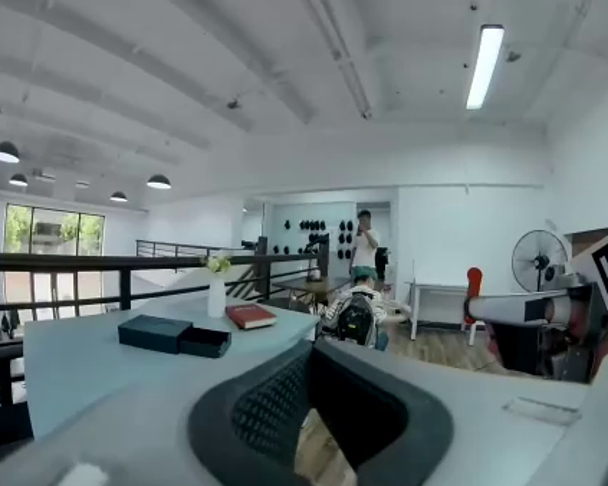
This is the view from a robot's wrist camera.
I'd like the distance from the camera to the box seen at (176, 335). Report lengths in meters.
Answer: 0.65 m
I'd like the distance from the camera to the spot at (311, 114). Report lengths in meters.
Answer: 3.91 m
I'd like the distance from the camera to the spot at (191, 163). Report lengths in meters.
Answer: 5.64 m
